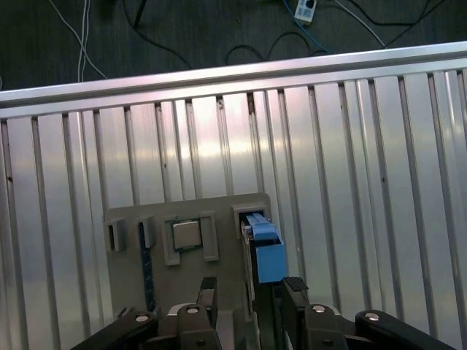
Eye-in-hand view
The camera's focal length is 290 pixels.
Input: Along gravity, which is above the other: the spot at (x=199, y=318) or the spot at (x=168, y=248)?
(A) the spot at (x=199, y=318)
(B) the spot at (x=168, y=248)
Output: (A) the spot at (x=199, y=318)
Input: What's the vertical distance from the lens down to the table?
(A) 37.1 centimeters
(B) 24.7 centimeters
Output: (A) 37.1 centimeters
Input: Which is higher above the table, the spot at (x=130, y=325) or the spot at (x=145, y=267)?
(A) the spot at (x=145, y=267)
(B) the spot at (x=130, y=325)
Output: (B) the spot at (x=130, y=325)
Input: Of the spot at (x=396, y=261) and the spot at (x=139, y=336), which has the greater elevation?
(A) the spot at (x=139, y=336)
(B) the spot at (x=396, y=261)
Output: (A) the spot at (x=139, y=336)
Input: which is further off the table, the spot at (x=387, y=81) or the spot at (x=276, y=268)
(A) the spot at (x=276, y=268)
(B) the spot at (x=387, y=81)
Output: (A) the spot at (x=276, y=268)
